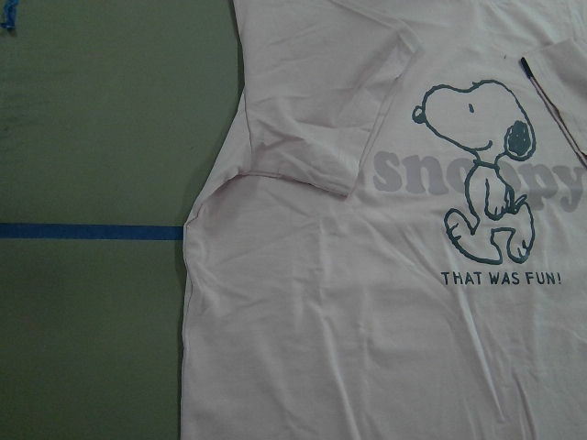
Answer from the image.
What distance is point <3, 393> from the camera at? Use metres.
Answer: About 0.253 m
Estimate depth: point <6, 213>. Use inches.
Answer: About 11.0 in
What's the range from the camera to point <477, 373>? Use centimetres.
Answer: About 31.9 cm
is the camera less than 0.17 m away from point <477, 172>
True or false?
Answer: False
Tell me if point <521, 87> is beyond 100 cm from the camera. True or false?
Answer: False
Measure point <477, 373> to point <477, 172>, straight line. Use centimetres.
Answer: About 16.3 cm
